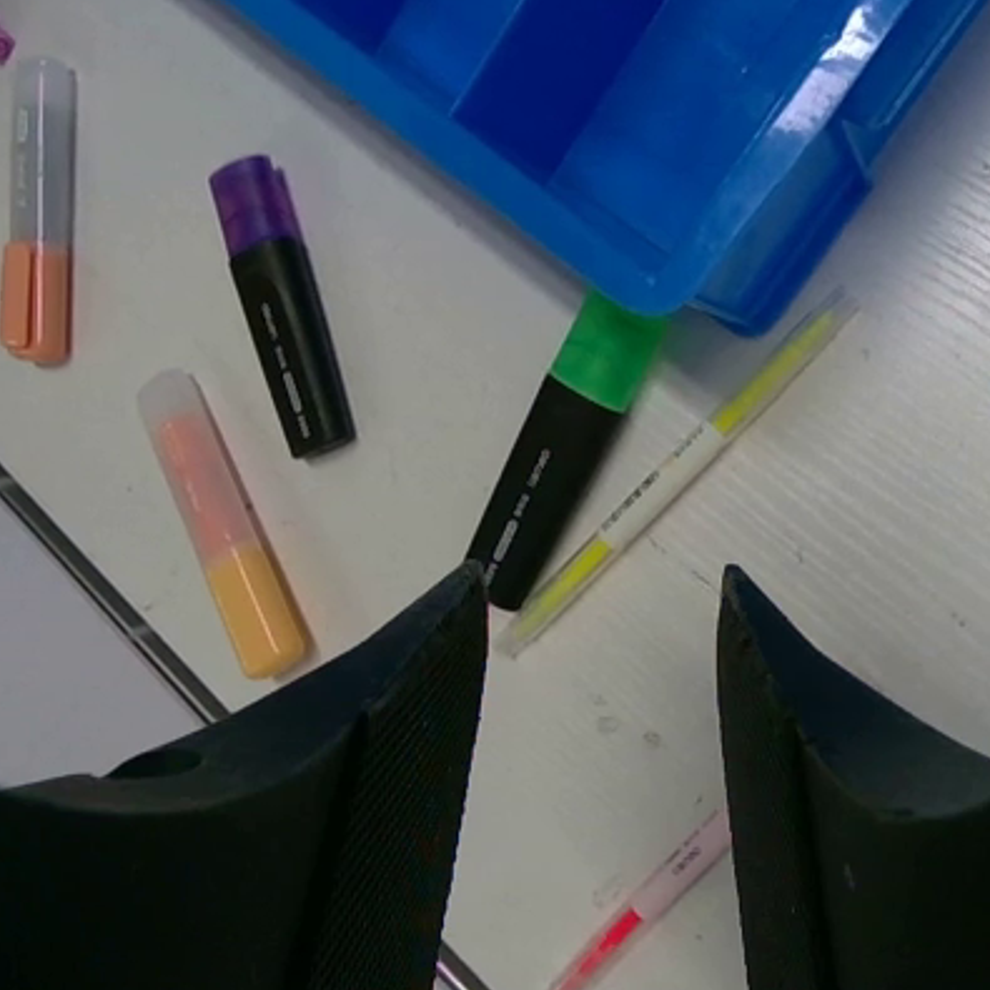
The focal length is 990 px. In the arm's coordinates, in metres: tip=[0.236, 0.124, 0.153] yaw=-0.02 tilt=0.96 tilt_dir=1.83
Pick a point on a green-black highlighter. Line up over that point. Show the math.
Green-black highlighter: pixel (595, 384)
Going straight down, the gripper lands at: (803, 543)
Error right in the picture: about -0.058 m
Error up in the picture: about 0.046 m
Picture right, in the arm's axes = (cos(yaw), sin(yaw)) = (cos(-0.02), sin(-0.02)) = (1.000, -0.020)
Picture up, in the arm's axes = (-sin(yaw), cos(yaw)) = (0.020, 1.000)
Move = error right * picture right + error up * picture up = -0.058 * (1.000, -0.020) + 0.046 * (0.020, 1.000) = (-0.057, 0.047) m
New position = tip + move = (0.236, 0.124) + (-0.057, 0.047) = (0.179, 0.171) m
Distance to move = sqrt((-0.057)^2 + 0.047^2) = 0.074 m
Lined up before moving (within 0.02 m)? 0.074 >= 0.02, so no
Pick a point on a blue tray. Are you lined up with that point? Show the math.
Blue tray: pixel (667, 58)
Going straight down, the gripper lands at: (803, 543)
Error right in the picture: about -0.038 m
Error up in the picture: about 0.142 m
Picture right, in the arm's axes = (cos(yaw), sin(yaw)) = (cos(-0.02), sin(-0.02)) = (1.000, -0.020)
Picture up, in the arm's axes = (-sin(yaw), cos(yaw)) = (0.020, 1.000)
Move = error right * picture right + error up * picture up = -0.038 * (1.000, -0.020) + 0.142 * (0.020, 1.000) = (-0.035, 0.143) m
New position = tip + move = (0.236, 0.124) + (-0.035, 0.143) = (0.201, 0.267) m
Distance to move = sqrt((-0.035)^2 + 0.143^2) = 0.147 m
Lined up (within 0.02 m)? 0.147 >= 0.02, so no
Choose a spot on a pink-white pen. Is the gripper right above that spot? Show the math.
Pink-white pen: pixel (705, 848)
Going straight down, the gripper lands at: (803, 543)
Error right in the picture: about -0.029 m
Error up in the picture: about -0.092 m
Picture right, in the arm's axes = (cos(yaw), sin(yaw)) = (cos(-0.02), sin(-0.02)) = (1.000, -0.020)
Picture up, in the arm's axes = (-sin(yaw), cos(yaw)) = (0.020, 1.000)
Move = error right * picture right + error up * picture up = -0.029 * (1.000, -0.020) + (-0.092) * (0.020, 1.000) = (-0.031, -0.091) m
New position = tip + move = (0.236, 0.124) + (-0.031, -0.091) = (0.205, 0.033) m
Distance to move = sqrt((-0.031)^2 + (-0.091)^2) = 0.096 m
Lined up (within 0.02 m)? 0.096 >= 0.02, so no
